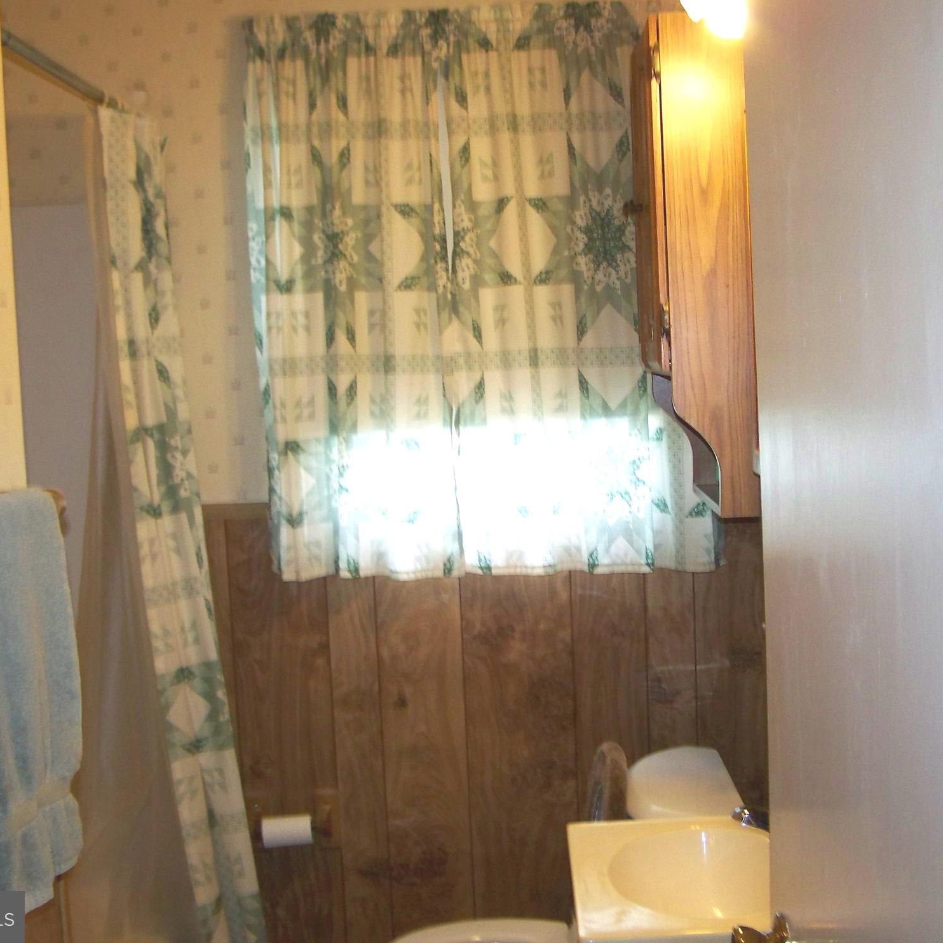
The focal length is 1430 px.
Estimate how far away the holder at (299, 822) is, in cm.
299.4
